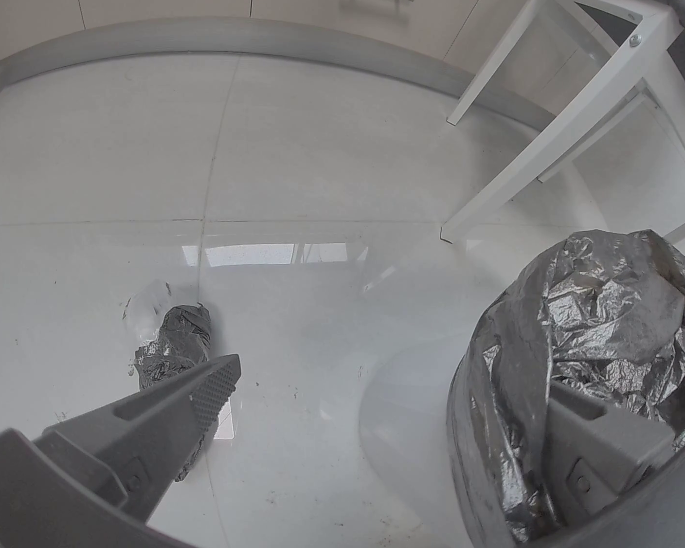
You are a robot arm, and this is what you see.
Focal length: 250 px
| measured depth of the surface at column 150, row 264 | 0.269 m. |
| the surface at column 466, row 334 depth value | 0.355 m. |
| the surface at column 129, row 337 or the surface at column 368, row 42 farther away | The surface at column 368, row 42. |
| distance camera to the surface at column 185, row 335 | 0.207 m. |
